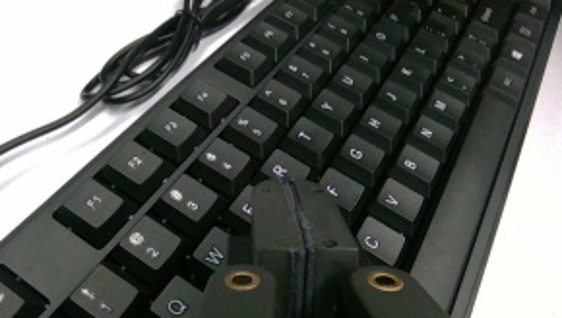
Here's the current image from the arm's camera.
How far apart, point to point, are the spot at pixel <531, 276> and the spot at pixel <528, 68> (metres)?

0.103 metres

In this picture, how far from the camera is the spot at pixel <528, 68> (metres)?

0.212 metres

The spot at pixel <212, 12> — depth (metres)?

0.209 metres

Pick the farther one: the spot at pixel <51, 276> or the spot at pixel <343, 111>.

the spot at pixel <343, 111>

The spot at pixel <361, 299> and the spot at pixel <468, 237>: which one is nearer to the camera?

the spot at pixel <361, 299>

